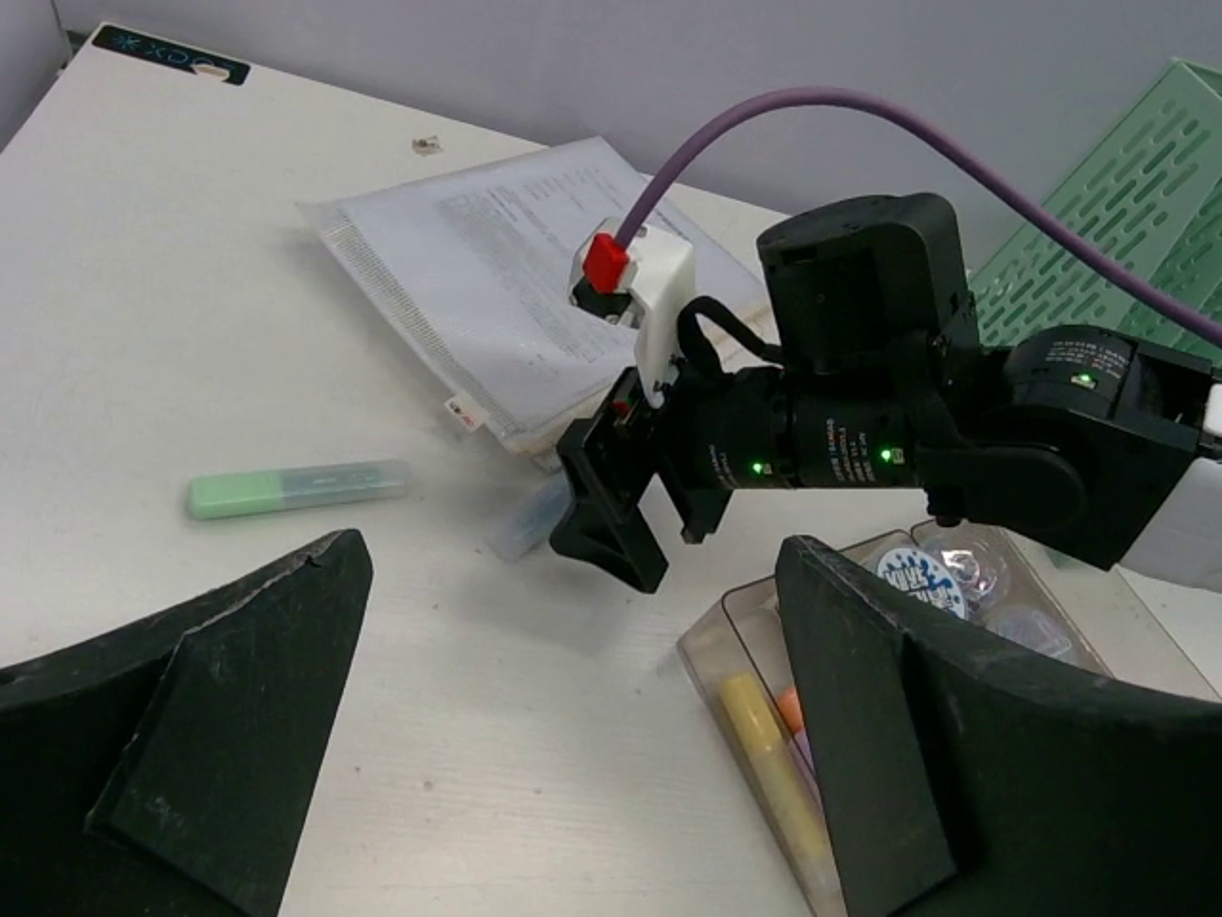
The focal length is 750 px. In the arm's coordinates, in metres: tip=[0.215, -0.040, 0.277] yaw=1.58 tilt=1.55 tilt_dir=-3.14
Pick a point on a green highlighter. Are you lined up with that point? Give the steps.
Green highlighter: pixel (296, 488)
Going straight down, the gripper lands at: (398, 835)
Offset right in the image ≈ -0.085 m
Offset up in the image ≈ 0.165 m
Image right, in the arm's axes = (cos(yaw), sin(yaw)) = (cos(1.58), sin(1.58)) = (-0.009, 1.000)
Image up, in the arm's axes = (-sin(yaw), cos(yaw)) = (-1.000, -0.009)
Move = offset right · image right + offset up · image up = -0.085 · (-0.009, 1.000) + 0.165 · (-1.000, -0.009) = (-0.164, -0.086) m
Goal = tip + move = (0.215, -0.040) + (-0.164, -0.086) = (0.051, -0.126) m
Length of the move = √((-0.164)² + (-0.086)²) = 0.185 m
Lined up (within 0.02 m)? 0.185 ≥ 0.02, so no
